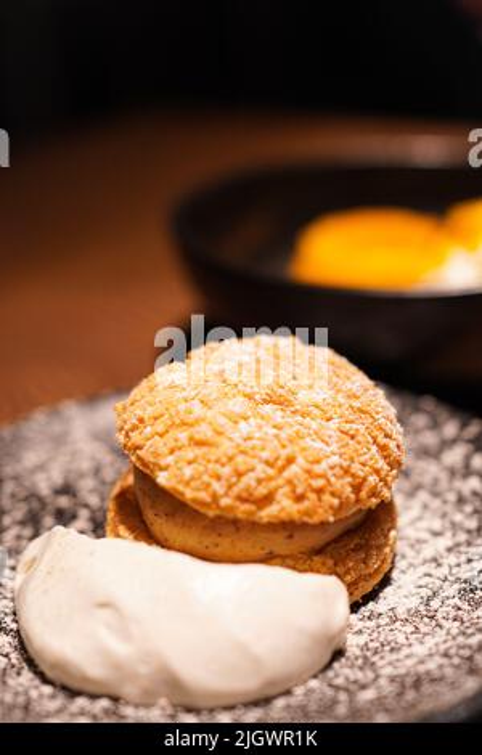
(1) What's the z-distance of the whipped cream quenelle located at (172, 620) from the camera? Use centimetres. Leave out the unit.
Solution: 30.5
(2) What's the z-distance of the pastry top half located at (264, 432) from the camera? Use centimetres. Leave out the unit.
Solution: 32.8
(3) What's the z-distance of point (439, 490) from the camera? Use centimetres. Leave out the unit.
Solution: 38.9
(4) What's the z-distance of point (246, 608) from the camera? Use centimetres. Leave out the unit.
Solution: 30.7
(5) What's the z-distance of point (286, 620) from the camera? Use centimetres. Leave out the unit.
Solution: 30.7
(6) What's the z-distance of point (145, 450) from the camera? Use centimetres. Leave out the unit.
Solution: 33.3
